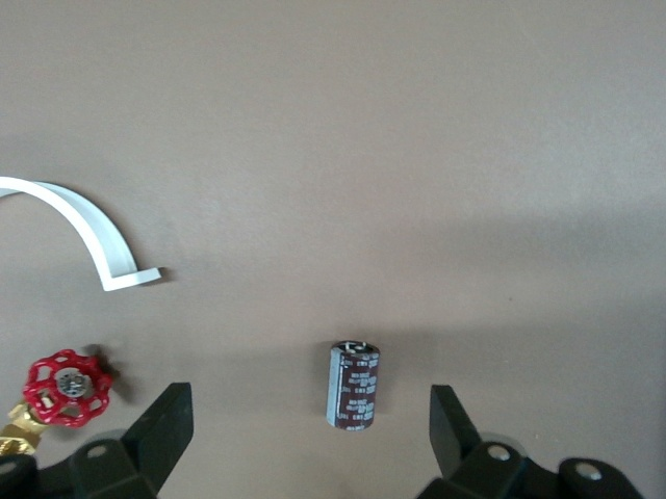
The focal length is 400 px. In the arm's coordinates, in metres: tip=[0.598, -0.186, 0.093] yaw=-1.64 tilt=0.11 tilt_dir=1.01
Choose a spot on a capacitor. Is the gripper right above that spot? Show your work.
Capacitor: pixel (355, 359)
Where the gripper would land: (331, 354)
Gap right in the picture ≈ 0.014 m
Gap up in the picture ≈ -0.002 m
Picture right, in the arm's axes = (cos(yaw), sin(yaw)) = (cos(-1.64), sin(-1.64)) = (-0.069, -0.998)
Picture up, in the arm's axes = (-sin(yaw), cos(yaw)) = (0.998, -0.069)
Move = gap right * picture right + gap up * picture up = 0.014 * (-0.069, -0.998) + (-0.002) * (0.998, -0.069) = (-0.003, -0.014) m
Target = tip + move = (0.598, -0.186) + (-0.003, -0.014) = (0.595, -0.200) m
Distance to move = sqrt((-0.003)^2 + (-0.014)^2) = 0.014 m
Lined up (within 0.02 m)? 0.014 < 0.02, so yes
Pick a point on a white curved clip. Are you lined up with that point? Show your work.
White curved clip: pixel (119, 272)
Where the gripper would land: (331, 354)
Gap right in the picture ≈ -0.138 m
Gap up in the picture ≈ 0.050 m
Picture right, in the arm's axes = (cos(yaw), sin(yaw)) = (cos(-1.64), sin(-1.64)) = (-0.069, -0.998)
Picture up, in the arm's axes = (-sin(yaw), cos(yaw)) = (0.998, -0.069)
Move = gap right * picture right + gap up * picture up = -0.138 * (-0.069, -0.998) + 0.050 * (0.998, -0.069) = (0.059, 0.134) m
Target = tip + move = (0.598, -0.186) + (0.059, 0.134) = (0.657, -0.052) m
Distance to move = sqrt(0.059^2 + 0.134^2) = 0.146 m
Lined up (within 0.02 m)? 0.146 >= 0.02, so no
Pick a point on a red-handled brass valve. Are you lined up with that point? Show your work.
Red-handled brass valve: pixel (66, 390)
Where the gripper would land: (331, 354)
Gap right in the picture ≈ -0.166 m
Gap up in the picture ≈ -0.023 m
Picture right, in the arm's axes = (cos(yaw), sin(yaw)) = (cos(-1.64), sin(-1.64)) = (-0.069, -0.998)
Picture up, in the arm's axes = (-sin(yaw), cos(yaw)) = (0.998, -0.069)
Move = gap right * picture right + gap up * picture up = -0.166 * (-0.069, -0.998) + (-0.023) * (0.998, -0.069) = (-0.011, 0.167) m
Target = tip + move = (0.598, -0.186) + (-0.011, 0.167) = (0.587, -0.019) m
Distance to move = sqrt((-0.011)^2 + 0.167^2) = 0.167 m
Lined up (within 0.02 m)? 0.167 >= 0.02, so no
